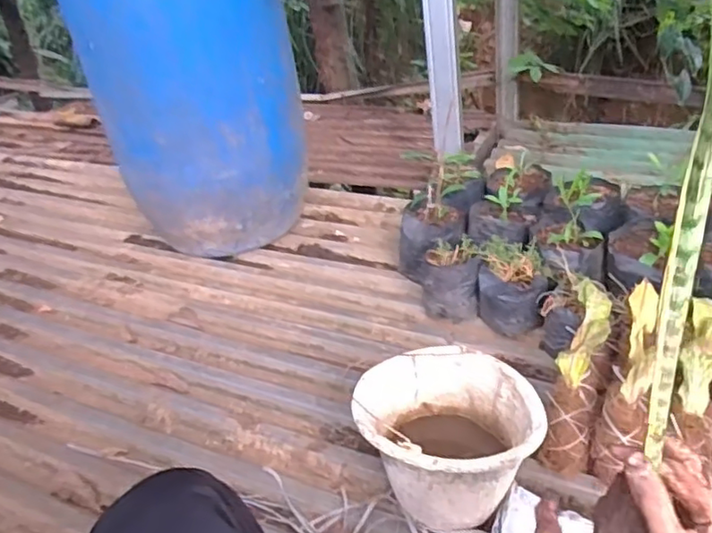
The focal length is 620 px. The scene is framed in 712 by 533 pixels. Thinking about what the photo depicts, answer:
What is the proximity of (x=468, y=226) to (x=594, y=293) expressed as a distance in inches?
12.51

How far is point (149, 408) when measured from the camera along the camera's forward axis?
1.154 meters

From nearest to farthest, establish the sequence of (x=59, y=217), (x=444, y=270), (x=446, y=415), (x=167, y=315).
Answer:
(x=446, y=415)
(x=444, y=270)
(x=167, y=315)
(x=59, y=217)

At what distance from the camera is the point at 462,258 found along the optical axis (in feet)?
3.883

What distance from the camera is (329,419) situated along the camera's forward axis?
1074 mm

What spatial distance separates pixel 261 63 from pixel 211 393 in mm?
678

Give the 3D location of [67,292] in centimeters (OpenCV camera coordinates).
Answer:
(-66.5, 5.9, 148.2)

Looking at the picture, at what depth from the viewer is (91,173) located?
2078 millimetres

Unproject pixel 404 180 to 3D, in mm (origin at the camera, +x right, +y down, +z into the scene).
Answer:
(135, -239, 1690)

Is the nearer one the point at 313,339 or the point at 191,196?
the point at 313,339

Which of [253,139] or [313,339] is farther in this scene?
[253,139]

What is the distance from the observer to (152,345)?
128.9cm

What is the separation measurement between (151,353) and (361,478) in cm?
54.6

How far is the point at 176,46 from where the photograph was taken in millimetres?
1249

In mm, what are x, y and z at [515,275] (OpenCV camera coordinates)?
(297, 17, 1131)

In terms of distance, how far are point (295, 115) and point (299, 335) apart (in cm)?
49.9

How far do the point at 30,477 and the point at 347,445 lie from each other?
0.519 meters

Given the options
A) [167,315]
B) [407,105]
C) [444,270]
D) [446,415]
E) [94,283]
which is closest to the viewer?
[446,415]

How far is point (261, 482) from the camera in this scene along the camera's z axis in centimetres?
97.6

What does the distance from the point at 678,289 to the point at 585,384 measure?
0.591m

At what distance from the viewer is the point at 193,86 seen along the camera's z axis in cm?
130.2

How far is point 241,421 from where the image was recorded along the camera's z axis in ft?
3.517

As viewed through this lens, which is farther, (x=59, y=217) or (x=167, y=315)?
(x=59, y=217)
